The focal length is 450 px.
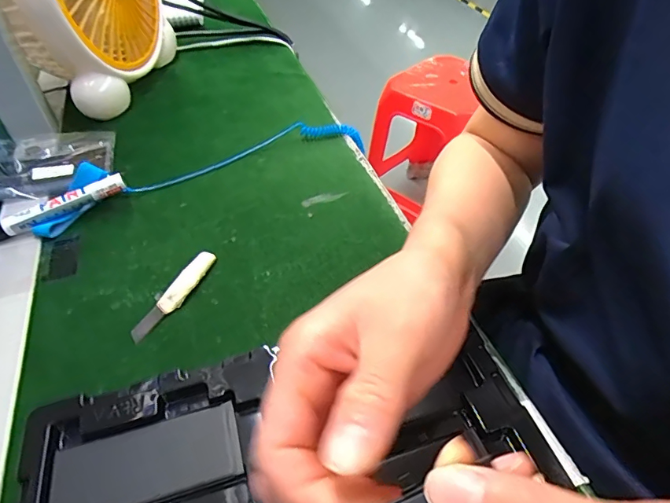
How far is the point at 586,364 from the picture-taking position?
275 millimetres

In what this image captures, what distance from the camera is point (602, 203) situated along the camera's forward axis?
0.22m

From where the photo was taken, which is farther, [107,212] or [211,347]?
[107,212]

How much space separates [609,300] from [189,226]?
0.32 m

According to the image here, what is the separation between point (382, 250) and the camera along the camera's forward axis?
1.193 ft

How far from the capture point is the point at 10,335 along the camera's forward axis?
1.033ft

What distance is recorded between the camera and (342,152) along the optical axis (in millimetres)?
466

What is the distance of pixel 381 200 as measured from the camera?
16.20 inches

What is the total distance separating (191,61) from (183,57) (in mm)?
13

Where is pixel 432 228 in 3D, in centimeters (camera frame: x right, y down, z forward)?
(5.1, -1.2, 23.7)

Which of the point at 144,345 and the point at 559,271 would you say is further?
the point at 144,345

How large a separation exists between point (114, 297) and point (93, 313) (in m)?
0.02

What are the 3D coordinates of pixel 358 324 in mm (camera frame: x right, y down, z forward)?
(9, 29, 181)

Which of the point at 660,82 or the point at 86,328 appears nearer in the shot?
the point at 660,82

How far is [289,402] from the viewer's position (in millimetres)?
168

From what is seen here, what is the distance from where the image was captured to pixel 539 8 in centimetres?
24.6

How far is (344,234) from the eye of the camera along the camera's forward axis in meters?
0.38

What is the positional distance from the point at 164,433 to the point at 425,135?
1397 mm

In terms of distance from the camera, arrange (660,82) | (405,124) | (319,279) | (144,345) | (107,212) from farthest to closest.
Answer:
(405,124) > (107,212) > (319,279) > (144,345) > (660,82)

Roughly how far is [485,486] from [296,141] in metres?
0.41

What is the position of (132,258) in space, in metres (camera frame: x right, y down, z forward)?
(-0.163, 0.006, 0.366)

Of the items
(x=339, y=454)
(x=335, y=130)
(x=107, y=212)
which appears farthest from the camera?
(x=335, y=130)

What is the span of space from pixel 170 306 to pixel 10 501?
0.14 meters
